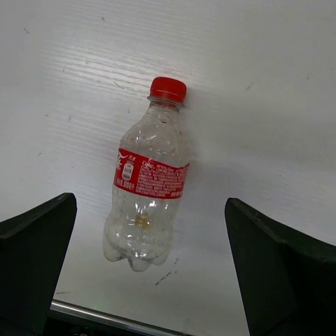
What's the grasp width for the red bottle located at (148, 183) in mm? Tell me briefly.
Best guess: 56 millimetres.
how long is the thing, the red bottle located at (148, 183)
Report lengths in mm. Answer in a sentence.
It comes to about 158 millimetres.
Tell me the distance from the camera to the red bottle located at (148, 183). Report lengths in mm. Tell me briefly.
Somewhere near 210 millimetres.
